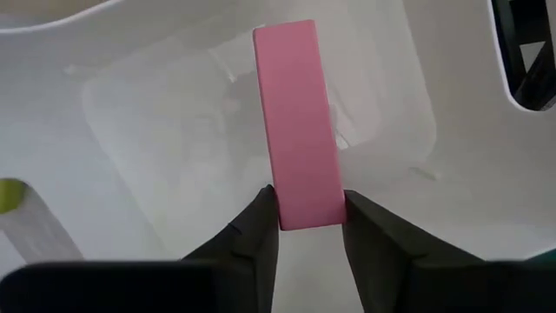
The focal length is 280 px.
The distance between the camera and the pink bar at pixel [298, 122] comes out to 3.9 inches.
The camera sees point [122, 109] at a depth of 6.1 inches.
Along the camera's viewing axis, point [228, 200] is 6.7 inches out.
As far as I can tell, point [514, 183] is 6.6 inches from the camera.
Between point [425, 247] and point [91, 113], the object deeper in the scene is point [91, 113].
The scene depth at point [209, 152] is 6.4 inches.
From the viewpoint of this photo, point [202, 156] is 6.4 inches away.
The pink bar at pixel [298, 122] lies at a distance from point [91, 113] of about 4.9 inches.
